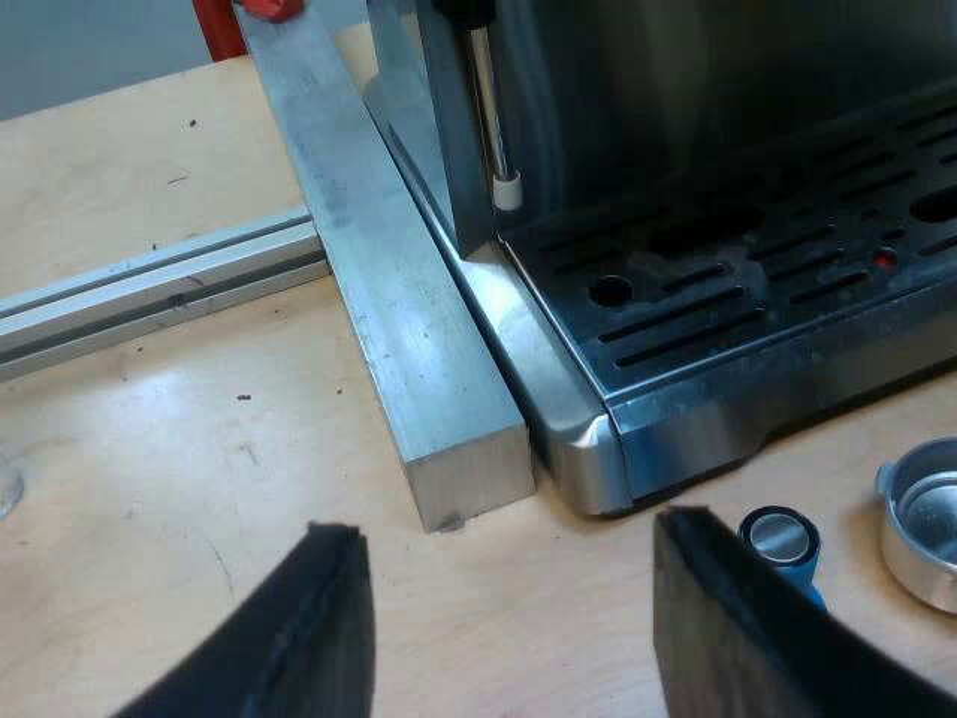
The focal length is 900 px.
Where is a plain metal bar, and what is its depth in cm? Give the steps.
Location: (392, 299)
Opposite edges: (332, 270), (429, 234)
Apparent size = √((429 - 332)² + (270 - 234)²) = 103 px
Real size ≈ 5.0 cm
Distance = focal length × real size / apparent size = 900 × 5.0 / 103 = 43.7 cm
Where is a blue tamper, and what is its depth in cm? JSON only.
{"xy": [782, 539], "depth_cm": 29.2}
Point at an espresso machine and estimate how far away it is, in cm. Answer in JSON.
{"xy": [673, 105], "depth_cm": 41.1}
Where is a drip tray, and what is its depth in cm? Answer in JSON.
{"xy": [778, 322], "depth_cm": 37.0}
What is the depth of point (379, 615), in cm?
36.6
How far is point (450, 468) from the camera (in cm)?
36.3
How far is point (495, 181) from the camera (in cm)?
39.7
